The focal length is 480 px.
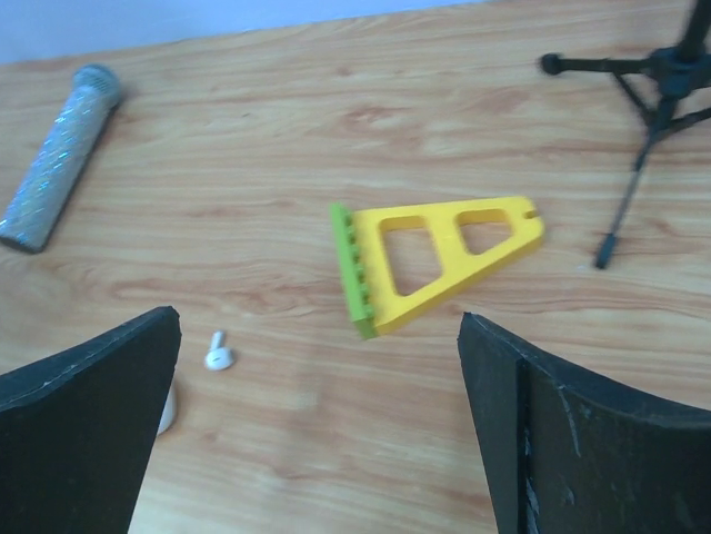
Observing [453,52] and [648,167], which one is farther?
[453,52]

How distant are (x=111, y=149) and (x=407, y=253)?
1.188 ft

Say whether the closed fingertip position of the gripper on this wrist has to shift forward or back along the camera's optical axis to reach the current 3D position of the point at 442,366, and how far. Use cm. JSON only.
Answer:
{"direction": "forward", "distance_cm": 15.2}

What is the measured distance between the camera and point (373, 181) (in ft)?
1.28

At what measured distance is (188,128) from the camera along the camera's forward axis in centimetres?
49.0

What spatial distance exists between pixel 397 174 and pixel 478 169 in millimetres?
63

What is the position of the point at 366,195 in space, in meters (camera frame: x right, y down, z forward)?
(0.008, -0.058, 0.386)

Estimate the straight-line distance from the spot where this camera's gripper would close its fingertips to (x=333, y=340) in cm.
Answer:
18.2

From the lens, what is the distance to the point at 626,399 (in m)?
0.08

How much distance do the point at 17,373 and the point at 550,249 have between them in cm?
30.6

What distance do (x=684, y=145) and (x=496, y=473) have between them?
325mm

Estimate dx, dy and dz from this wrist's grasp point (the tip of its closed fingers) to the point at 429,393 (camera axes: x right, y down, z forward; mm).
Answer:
(57, 60, 146)

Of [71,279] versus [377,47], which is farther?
[377,47]

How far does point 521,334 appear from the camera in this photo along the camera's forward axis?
0.983ft

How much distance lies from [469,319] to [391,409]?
6.89 inches

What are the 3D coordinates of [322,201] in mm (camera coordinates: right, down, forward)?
(-27, -54, 393)

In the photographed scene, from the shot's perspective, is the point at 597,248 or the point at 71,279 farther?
the point at 71,279

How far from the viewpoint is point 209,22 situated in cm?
55.6

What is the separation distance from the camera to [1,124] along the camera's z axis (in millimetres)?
597

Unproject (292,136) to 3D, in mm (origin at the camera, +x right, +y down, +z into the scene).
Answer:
(-59, -122, 443)

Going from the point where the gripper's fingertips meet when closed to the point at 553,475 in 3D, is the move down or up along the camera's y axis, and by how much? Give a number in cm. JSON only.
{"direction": "down", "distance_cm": 2.0}

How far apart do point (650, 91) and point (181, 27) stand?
0.51 m

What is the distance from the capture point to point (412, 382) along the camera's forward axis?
0.988ft

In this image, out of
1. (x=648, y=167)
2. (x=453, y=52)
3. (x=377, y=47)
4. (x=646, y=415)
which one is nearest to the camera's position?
(x=646, y=415)

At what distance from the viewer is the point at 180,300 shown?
37.8 centimetres

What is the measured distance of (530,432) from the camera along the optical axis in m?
0.10

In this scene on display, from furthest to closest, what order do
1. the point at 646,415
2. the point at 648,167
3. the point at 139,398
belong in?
the point at 648,167 → the point at 139,398 → the point at 646,415
